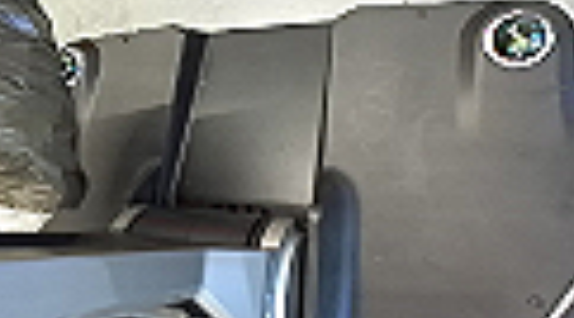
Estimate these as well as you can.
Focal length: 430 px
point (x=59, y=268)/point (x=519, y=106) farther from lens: point (x=519, y=106)
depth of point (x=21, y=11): 29.9 cm
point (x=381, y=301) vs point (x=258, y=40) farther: point (x=258, y=40)
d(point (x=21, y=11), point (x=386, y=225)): 34.3 cm
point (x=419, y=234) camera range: 38.8 cm
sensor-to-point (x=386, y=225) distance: 39.4 cm
